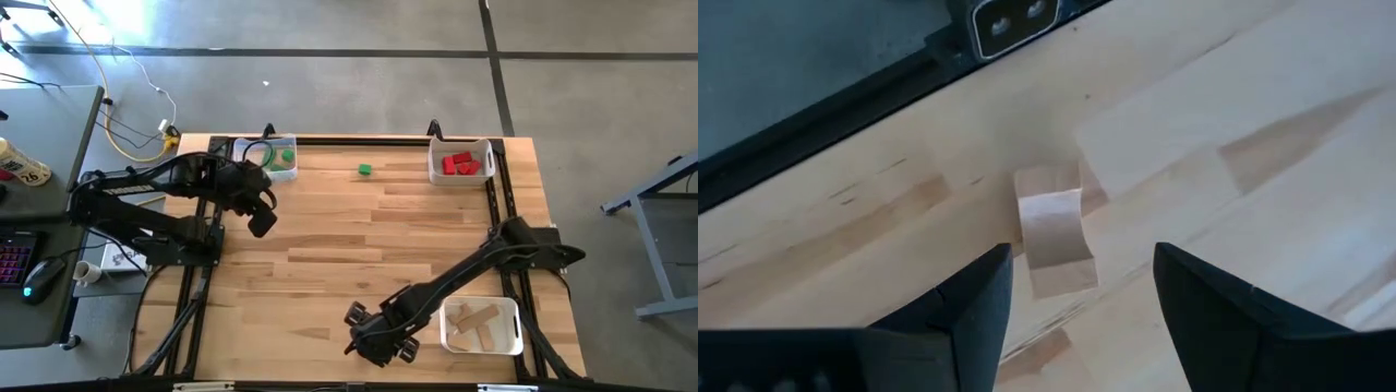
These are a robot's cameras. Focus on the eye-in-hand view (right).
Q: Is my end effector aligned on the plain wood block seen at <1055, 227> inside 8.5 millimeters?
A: nope
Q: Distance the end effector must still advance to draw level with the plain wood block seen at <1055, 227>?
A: 58 millimeters
